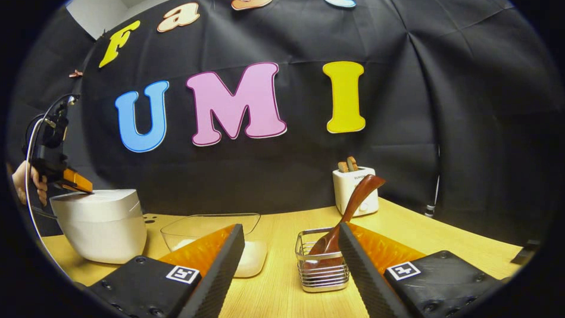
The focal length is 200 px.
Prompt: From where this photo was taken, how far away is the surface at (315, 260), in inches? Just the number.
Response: 9.1

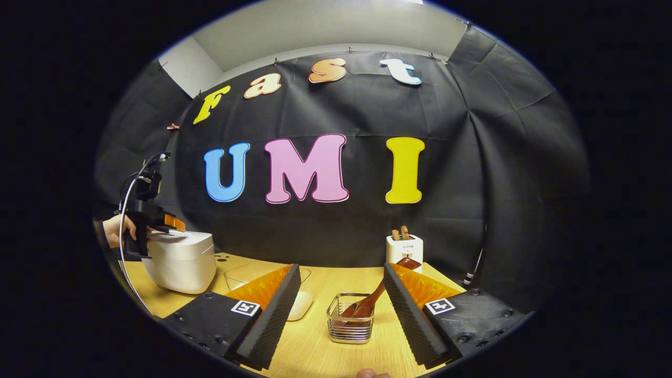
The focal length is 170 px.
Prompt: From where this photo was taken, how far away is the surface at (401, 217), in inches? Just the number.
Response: 26.5

